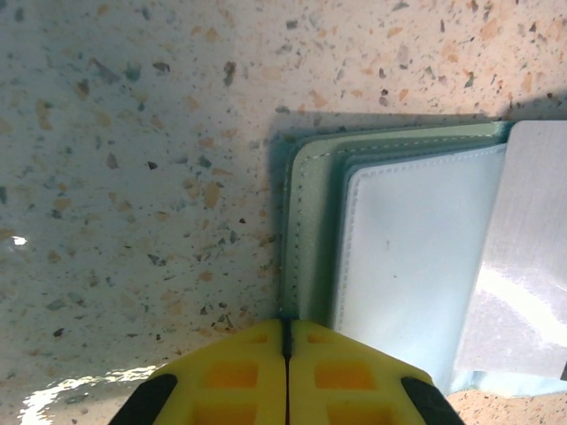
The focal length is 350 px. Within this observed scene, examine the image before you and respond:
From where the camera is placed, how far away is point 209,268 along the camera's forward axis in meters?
0.080

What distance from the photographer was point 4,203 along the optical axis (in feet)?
0.200

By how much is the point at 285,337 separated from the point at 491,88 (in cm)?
8.0

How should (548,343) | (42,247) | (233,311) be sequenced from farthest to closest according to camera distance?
(548,343) > (233,311) > (42,247)

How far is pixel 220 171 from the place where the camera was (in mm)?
72

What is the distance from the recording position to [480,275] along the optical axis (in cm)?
10.5

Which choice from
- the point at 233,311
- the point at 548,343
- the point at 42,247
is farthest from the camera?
the point at 548,343

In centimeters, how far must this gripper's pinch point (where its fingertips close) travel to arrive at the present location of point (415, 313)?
3.8

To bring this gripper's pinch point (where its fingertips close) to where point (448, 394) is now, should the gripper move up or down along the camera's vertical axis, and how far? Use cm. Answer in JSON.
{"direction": "down", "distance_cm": 3.7}

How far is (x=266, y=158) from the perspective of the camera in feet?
0.243

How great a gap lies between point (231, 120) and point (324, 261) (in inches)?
1.62

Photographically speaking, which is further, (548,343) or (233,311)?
(548,343)

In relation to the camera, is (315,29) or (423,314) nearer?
(315,29)

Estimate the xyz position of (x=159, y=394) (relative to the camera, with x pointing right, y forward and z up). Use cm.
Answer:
(-2.0, 5.7, -3.0)

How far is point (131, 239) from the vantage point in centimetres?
7.1

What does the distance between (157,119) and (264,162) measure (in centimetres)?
2.3

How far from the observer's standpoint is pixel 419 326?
0.102 meters

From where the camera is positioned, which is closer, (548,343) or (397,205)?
(397,205)

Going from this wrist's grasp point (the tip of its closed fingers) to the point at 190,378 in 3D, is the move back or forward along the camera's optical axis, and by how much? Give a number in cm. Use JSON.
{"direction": "back", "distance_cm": 3.1}

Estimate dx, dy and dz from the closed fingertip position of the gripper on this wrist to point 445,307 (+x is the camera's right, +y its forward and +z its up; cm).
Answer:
(4.8, 1.1, 0.5)

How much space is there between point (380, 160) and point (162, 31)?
0.052m

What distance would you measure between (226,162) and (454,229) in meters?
0.064

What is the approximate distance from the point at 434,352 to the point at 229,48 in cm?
10.6

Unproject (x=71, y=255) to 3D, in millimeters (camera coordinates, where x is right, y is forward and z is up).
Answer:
(-42, 68, -9)

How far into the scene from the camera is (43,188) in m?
0.062

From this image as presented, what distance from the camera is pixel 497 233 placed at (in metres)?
0.099

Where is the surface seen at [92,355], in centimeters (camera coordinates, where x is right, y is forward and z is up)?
(-4.4, 7.8, -3.3)
